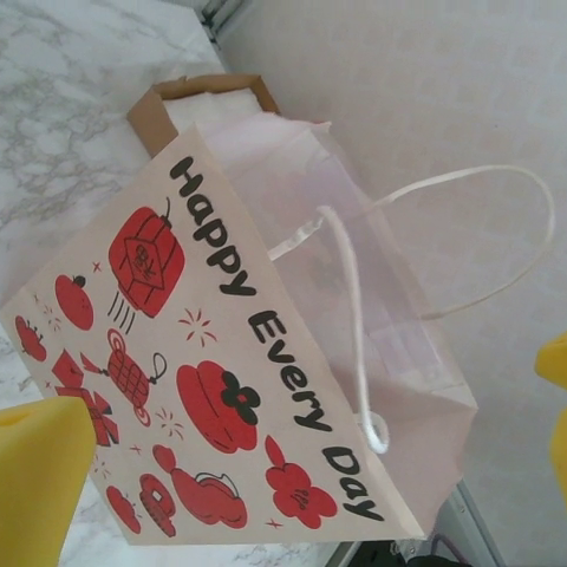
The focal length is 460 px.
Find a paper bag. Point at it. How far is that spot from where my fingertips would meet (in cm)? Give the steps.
Where the fingertips would meet: pixel (323, 425), depth ≈ 9.5 cm
Paper bag: pixel (161, 319), depth ≈ 24.3 cm
Ahead = object depth − fingertip depth = 24.3 − 9.5 = 14.8 cm
Right of the fingertips ≈ -8.4 cm
Down from the fingertips ≈ -1.0 cm
Distance = √(ahead² + right² + down²) = √(14.8² + (-8.4)² + (-1.0)²) = 17.0 cm
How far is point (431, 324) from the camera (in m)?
0.293
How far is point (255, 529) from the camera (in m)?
0.267
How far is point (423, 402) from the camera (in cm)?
31.4
